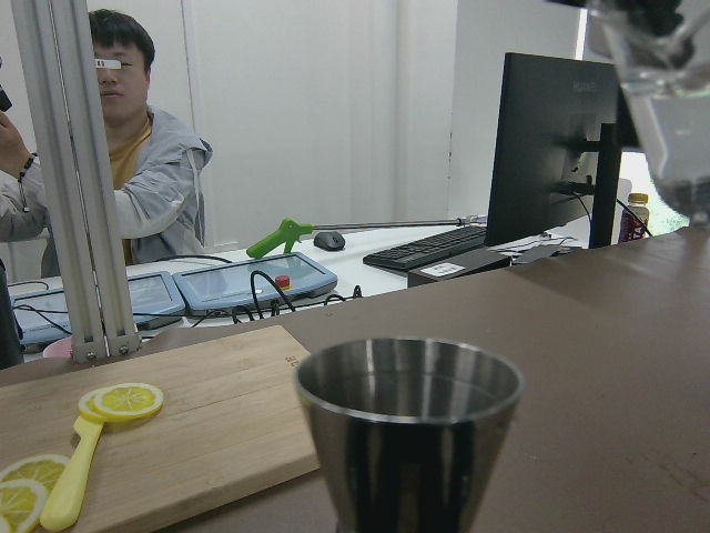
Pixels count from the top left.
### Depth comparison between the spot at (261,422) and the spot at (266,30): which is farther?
the spot at (266,30)

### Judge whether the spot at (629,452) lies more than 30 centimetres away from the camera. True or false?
true

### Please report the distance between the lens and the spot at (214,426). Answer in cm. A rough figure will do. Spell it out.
forty-three centimetres

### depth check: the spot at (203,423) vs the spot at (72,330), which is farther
the spot at (72,330)

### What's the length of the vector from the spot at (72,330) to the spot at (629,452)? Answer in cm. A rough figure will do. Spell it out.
fifty-five centimetres

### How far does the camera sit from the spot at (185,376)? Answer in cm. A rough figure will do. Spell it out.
fifty-one centimetres

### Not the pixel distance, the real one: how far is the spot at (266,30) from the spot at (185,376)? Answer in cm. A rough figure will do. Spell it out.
two hundred thirty-six centimetres

